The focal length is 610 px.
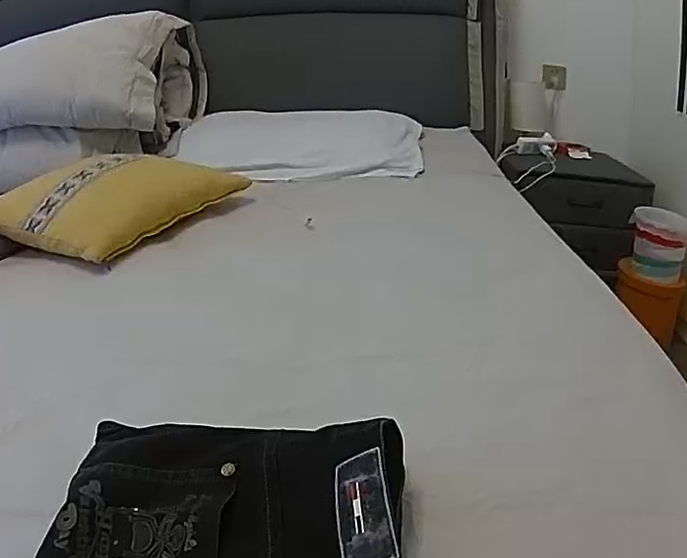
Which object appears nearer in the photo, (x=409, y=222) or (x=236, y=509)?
(x=236, y=509)

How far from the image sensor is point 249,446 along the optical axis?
0.465 metres

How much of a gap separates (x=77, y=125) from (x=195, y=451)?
4.185ft

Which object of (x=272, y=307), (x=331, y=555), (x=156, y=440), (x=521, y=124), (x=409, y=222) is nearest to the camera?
(x=331, y=555)

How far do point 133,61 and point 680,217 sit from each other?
173.0 centimetres

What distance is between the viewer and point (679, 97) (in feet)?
6.163

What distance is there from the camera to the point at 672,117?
1946mm

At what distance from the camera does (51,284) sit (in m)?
0.939

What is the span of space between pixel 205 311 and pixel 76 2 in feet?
5.869

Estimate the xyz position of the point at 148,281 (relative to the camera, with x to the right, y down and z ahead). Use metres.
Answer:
(-0.298, -0.003, 0.910)

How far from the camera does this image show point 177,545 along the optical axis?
0.366m

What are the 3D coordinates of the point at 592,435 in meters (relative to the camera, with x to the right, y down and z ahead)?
(0.240, 0.138, 0.535)

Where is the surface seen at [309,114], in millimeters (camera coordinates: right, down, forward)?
(-98, -524, 1880)

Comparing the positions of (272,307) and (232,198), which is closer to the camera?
(272,307)

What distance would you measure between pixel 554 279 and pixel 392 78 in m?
1.380

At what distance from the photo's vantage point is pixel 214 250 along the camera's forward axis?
1.036 m

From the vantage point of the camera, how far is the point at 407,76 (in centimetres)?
208.3

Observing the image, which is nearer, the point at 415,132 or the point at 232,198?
the point at 232,198

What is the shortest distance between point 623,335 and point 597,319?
0.156ft

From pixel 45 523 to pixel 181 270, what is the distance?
0.563 m

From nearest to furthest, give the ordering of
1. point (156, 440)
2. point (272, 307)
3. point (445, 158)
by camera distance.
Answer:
point (156, 440) → point (272, 307) → point (445, 158)

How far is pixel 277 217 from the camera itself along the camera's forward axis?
121.0cm

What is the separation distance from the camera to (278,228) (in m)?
1.138
